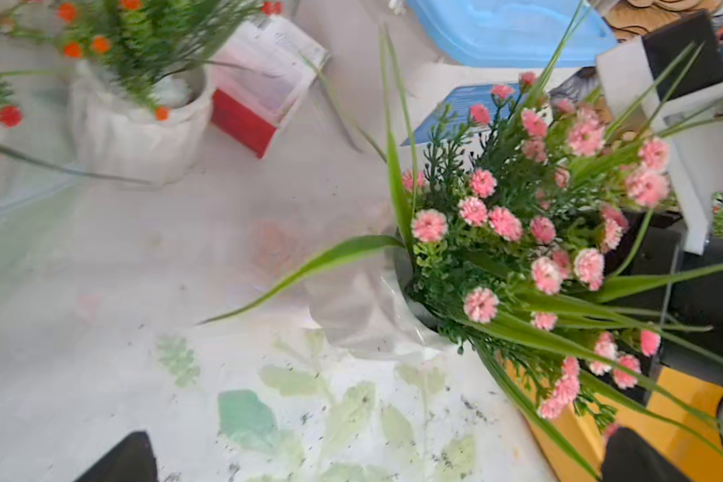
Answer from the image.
Q: Working rightmost-first in the camera view, which should be grasped before the other, the potted gypsophila at pixel (149,5) or the blue lid at pixel (492,14)?
A: the blue lid
Q: Judging sizes from this photo as if everything were the same distance away, would you overestimate or underestimate the size of the blue lid at pixel (492,14) relative to the potted gypsophila at pixel (149,5)?
A: underestimate
Q: Suppose someone at the camera is told the potted gypsophila at pixel (149,5) is rightward of the blue lid at pixel (492,14). Were they told the truth?
A: no
Q: In a depth map coloured red for near and blue for far, would the potted gypsophila at pixel (149,5) be bluer than the blue lid at pixel (492,14)?
A: no
